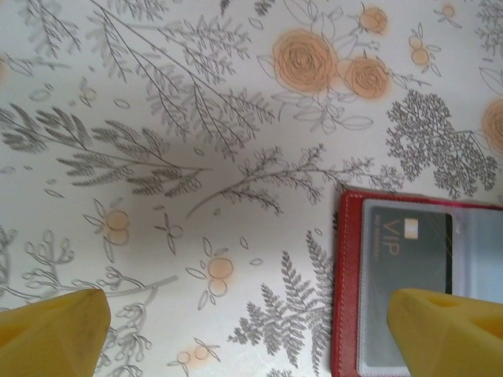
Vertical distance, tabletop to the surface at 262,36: 0.0 cm
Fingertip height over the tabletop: 7.1 cm
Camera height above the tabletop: 16.6 cm
